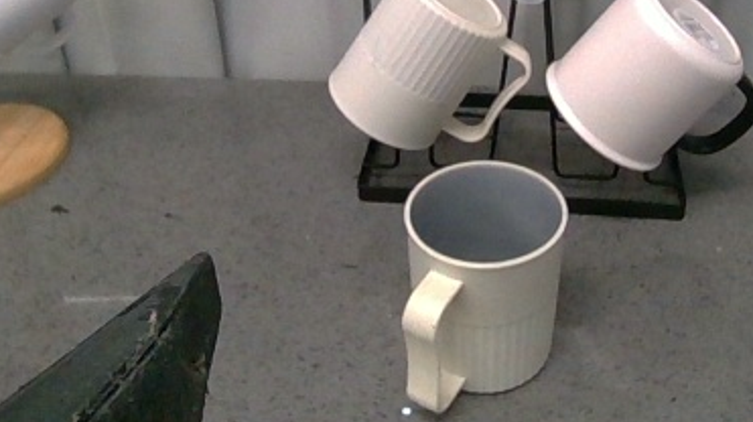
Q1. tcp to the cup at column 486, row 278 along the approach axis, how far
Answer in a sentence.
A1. The along-axis distance from the fingertips to the cup at column 486, row 278 works out to 8.2 inches.

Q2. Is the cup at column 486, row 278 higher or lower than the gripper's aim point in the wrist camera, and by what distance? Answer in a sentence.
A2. To line the gripper up with the cup at column 486, row 278 in its own frame, it must move 7.6 inches down.

